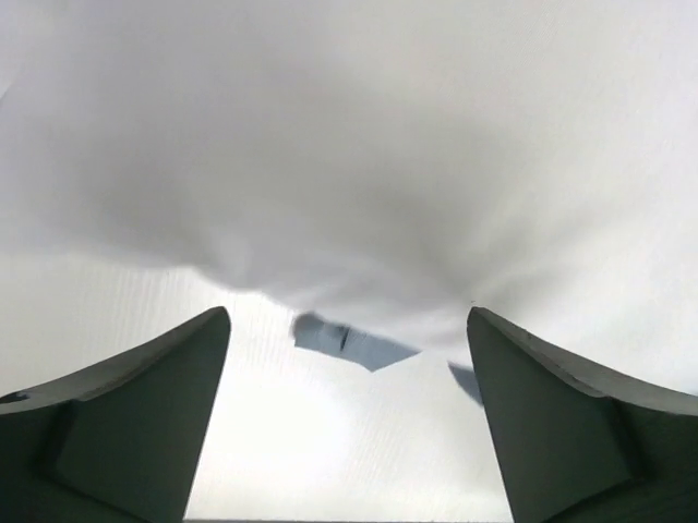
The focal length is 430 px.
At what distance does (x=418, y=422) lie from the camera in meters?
0.387

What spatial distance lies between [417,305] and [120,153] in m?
0.229

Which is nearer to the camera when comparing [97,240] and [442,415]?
[97,240]

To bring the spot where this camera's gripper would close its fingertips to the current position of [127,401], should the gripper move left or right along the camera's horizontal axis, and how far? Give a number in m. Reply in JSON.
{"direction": "left", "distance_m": 0.043}

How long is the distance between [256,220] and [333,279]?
0.229 ft

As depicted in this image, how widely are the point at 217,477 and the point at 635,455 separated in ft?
1.230

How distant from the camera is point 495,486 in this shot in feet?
1.459

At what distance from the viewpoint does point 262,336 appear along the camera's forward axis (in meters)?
0.323

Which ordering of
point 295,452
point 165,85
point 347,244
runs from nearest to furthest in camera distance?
point 165,85 → point 347,244 → point 295,452

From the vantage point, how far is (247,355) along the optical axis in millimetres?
326

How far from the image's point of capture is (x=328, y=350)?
33.8 cm

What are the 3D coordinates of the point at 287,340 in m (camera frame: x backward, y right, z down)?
(-0.328, -0.049, 0.055)

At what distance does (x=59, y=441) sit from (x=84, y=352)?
0.903ft

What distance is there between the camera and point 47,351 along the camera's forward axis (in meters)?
0.294

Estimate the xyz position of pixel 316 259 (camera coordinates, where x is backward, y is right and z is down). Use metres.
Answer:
(-0.307, -0.025, -0.006)

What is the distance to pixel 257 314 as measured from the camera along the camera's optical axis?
1.034 feet

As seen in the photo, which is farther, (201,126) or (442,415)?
(442,415)

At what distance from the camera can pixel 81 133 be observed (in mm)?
249

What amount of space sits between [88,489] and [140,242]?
9.14 inches

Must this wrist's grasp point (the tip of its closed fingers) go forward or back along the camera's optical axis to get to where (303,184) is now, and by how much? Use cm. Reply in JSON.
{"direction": "forward", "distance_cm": 13.6}

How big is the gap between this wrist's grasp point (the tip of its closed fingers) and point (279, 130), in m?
0.165

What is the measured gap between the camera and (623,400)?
7.1cm

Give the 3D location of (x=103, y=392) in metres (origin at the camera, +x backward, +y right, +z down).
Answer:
(-0.077, -0.045, 0.023)

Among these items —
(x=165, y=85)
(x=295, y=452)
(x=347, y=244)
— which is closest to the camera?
(x=165, y=85)

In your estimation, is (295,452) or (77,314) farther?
(295,452)

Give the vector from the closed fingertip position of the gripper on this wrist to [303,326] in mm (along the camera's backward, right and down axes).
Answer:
(-176, -35, 27)

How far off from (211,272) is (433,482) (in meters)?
0.303
